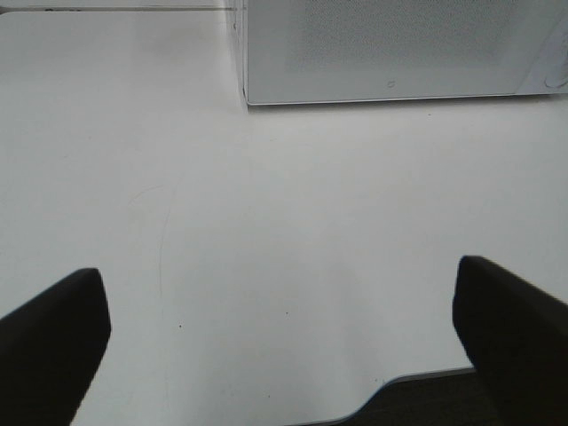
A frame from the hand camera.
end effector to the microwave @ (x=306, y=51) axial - 396 millimeters.
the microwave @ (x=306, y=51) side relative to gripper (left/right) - Right.
